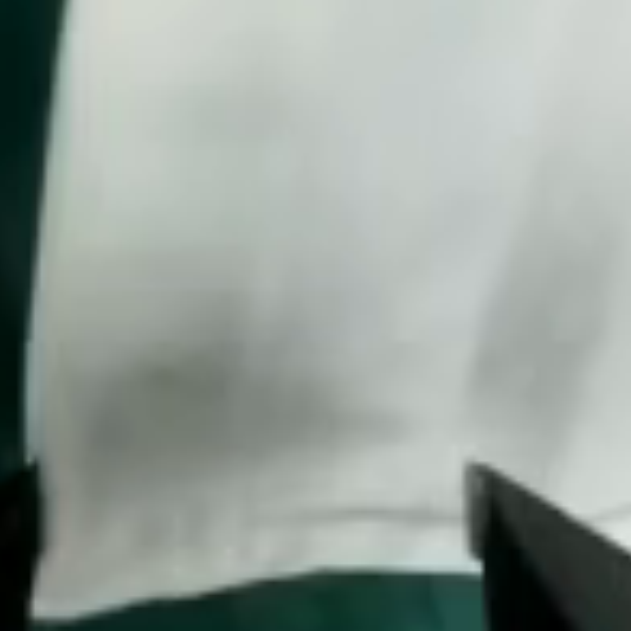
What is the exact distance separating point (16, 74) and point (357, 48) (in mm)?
31

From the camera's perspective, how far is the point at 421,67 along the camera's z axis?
0.142 metres

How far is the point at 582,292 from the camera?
0.530 ft

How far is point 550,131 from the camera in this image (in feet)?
0.490

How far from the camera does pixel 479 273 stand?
15.7cm

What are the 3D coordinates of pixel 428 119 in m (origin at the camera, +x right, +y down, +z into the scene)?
(0.011, -0.019, 0.146)

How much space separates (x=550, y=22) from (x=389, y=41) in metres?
0.015

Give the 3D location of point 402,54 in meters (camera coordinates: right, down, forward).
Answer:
(0.008, -0.024, 0.141)

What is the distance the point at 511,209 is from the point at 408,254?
0.011 m

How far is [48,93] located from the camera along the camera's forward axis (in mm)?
136

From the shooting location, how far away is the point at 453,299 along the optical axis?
0.520 ft

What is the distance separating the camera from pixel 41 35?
0.435 feet

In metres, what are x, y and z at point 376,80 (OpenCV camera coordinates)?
(0.006, -0.022, 0.142)

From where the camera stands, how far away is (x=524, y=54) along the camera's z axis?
144mm

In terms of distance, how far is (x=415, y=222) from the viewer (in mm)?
152
